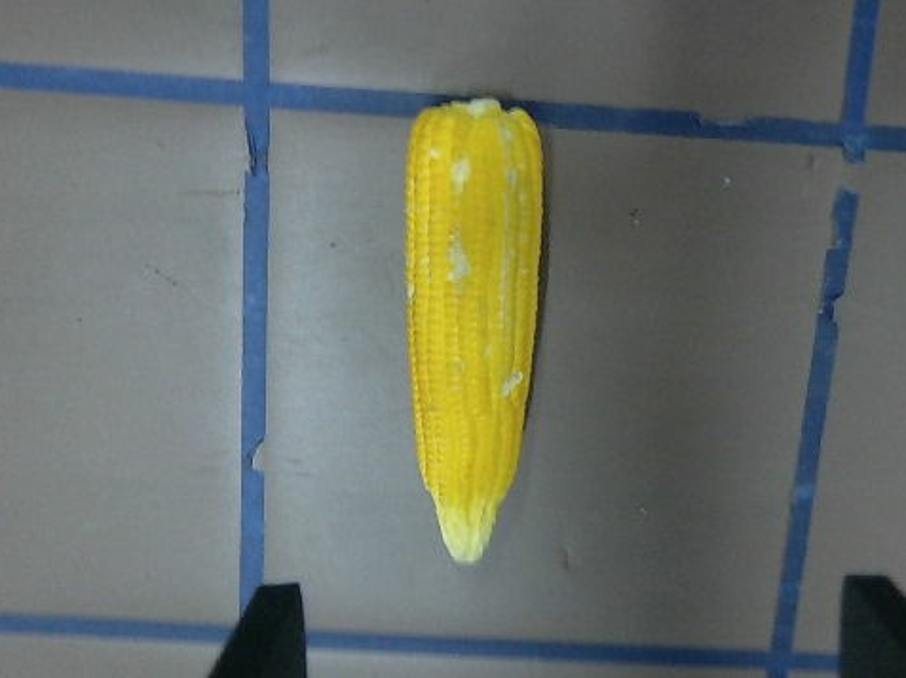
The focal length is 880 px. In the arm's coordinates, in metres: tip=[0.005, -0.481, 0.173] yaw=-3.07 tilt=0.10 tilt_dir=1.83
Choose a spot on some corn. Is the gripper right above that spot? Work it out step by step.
Corn: at (473, 249)
Spot straight below the gripper: (524, 361)
Gap right in the image ≈ -0.018 m
Gap up in the image ≈ 0.042 m
Image right, in the arm's axes = (cos(yaw), sin(yaw)) = (cos(-3.07), sin(-3.07)) = (-0.997, -0.072)
Image up, in the arm's axes = (-sin(yaw), cos(yaw)) = (0.072, -0.997)
Move = gap right × image right + gap up × image up = -0.018 × (-0.997, -0.072) + 0.042 × (0.072, -0.997) = (0.021, -0.041) m
Goal = tip + move = (0.005, -0.481) + (0.021, -0.041) = (0.026, -0.522) m
Length of the move = √(0.021² + (-0.041)²) = 0.046 m
Lined up (within 0.02 m)? 0.046 ≥ 0.02, so no
